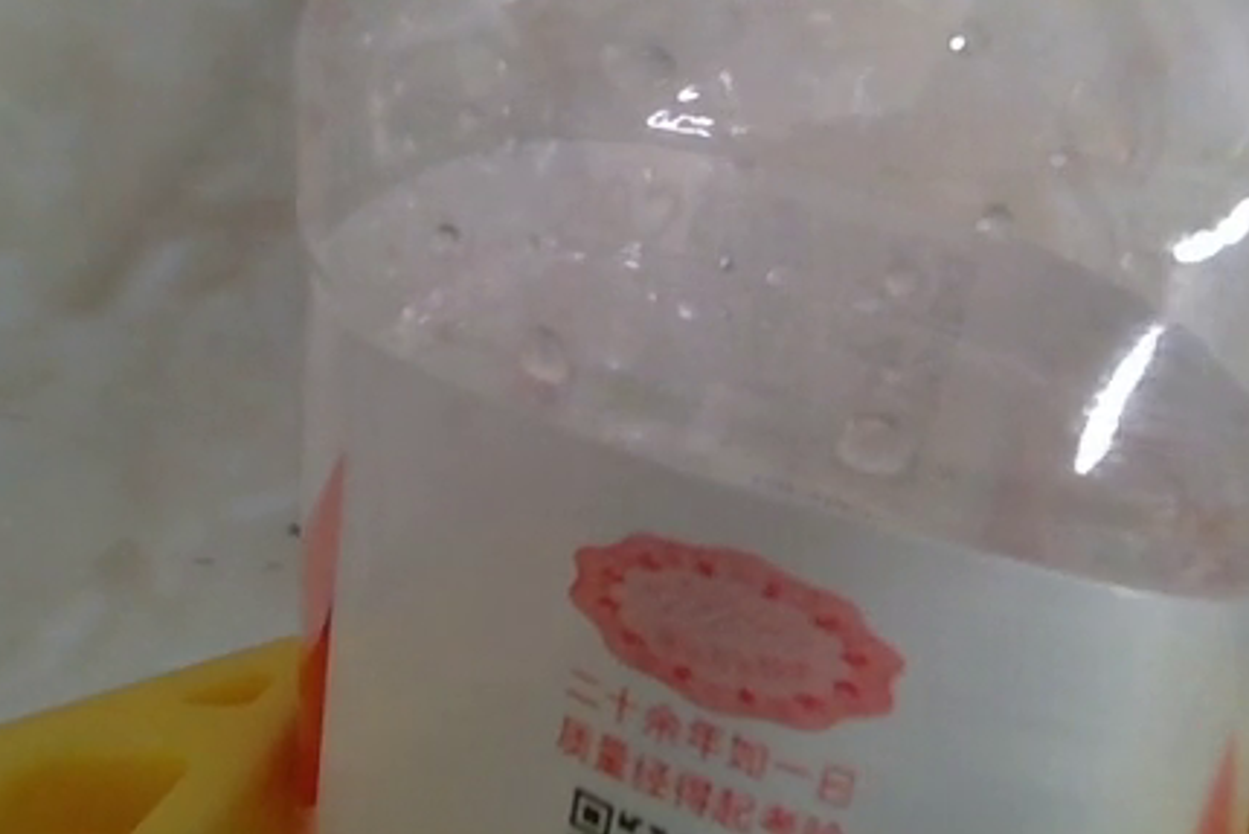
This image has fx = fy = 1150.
**Question:** Sanity check: how long is the red label located at (707, 620) really? Measure in millimetres.
**Answer:** I make the red label located at (707, 620) about 15mm.

**Question:** Estimate the true distance between the bottle located at (954, 571) and the red label located at (707, 620). Measure in millimetres.
**Answer:** It's about 11mm.

